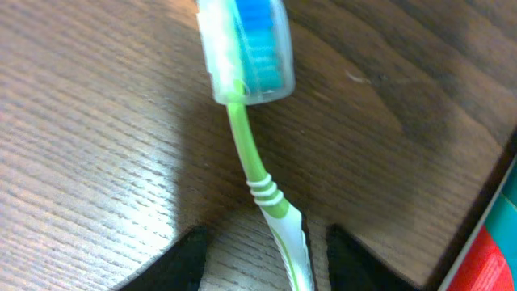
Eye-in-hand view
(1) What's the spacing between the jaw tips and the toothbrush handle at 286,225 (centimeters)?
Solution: ~1.5 cm
